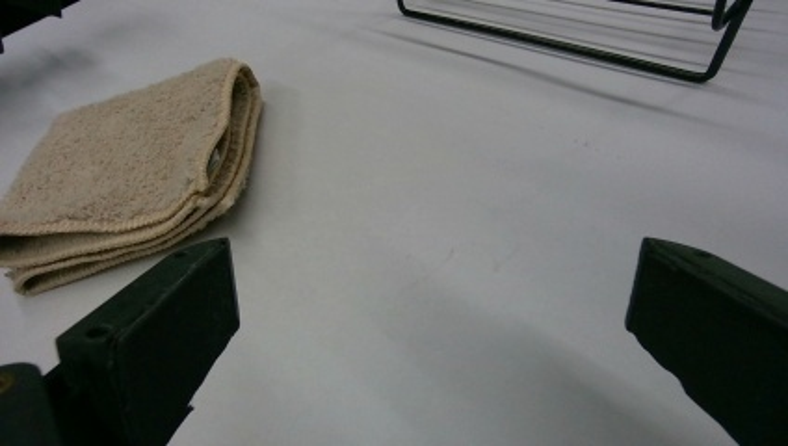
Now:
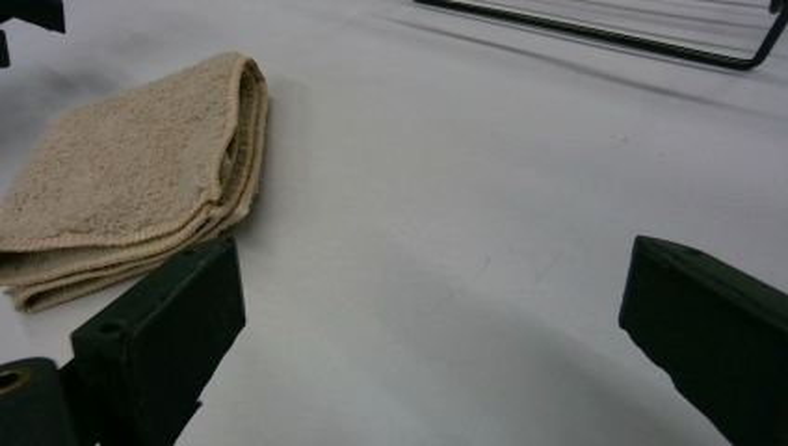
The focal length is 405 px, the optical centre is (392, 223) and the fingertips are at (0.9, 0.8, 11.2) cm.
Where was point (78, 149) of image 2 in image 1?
[81, 145]
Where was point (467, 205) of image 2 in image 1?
[439, 202]
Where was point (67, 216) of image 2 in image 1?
[67, 204]
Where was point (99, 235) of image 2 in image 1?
[95, 221]
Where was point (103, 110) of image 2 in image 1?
[106, 110]
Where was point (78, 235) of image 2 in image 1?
[76, 221]
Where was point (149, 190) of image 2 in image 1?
[144, 183]
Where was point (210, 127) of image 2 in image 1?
[203, 126]
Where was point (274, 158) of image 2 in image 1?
[262, 157]
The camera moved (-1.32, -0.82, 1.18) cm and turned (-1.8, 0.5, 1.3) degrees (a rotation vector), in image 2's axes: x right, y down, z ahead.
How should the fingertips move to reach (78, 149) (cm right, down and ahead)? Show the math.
Match in image 1: (81, 145)
Lens distortion: small
Without the rotation = (81, 145) rotated by (1.8, -0.5, -1.3) degrees = (71, 138)
Shift in y = 138 - 149 = -11 px
Pixels from centre = 138 - 223 = -85 px
Depth = (focal length * move down - pixels from centre * move ahead) / shift = (405 * (-0.82) - (-85) * 1.18) / (-11) = (-332.1 - (-100.3)) / (-11) = -231.8 / (-11) = 21.1 cm
Right of the camera = (x - centre x) * depth / focal length = (78 - 392) * 21.1 / 405 = -16.4 cm
Down from the camera = (y - centre y) * depth / focal length = (149 - 223) * 21.1 / 405 = -3.9 cm
From the fingertips = (right, down, depth) - fingertips = (-16.4, -3.9, 21.1) - (0.9, 0.8, 11.2) = (-17.3, -4.7, 9.9) cm
Between the fingers? no
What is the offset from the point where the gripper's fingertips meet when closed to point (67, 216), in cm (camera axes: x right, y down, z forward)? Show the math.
Match in image 1: (67, 204)
Lens distortion: small
Without the rotation = (67, 204) rotated by (1.8, -0.5, -1.3) degrees = (60, 199)
Shift in y = 199 - 216 = -17 px
Pixels from centre = 199 - 223 = -24 px
Depth = (focal length * move down - pixels from centre * move ahead) / shift = (405 * (-0.82) - (-24) * 1.18) / (-17) = (-332.1 - (-28.32)) / (-17) = -303.78 / (-17) = 17.9 cm
Right of the camera = (x - centre x) * depth / focal length = (67 - 392) * 17.9 / 405 = -14.4 cm
Down from the camera = (y - centre y) * depth / focal length = (216 - 223) * 17.9 / 405 = -0.3 cm
From the fingertips = (right, down, depth) - fingertips = (-14.4, -0.3, 17.9) - (0.9, 0.8, 11.2) = (-15.3, -1.1, 6.7) cm
Between the fingers? no
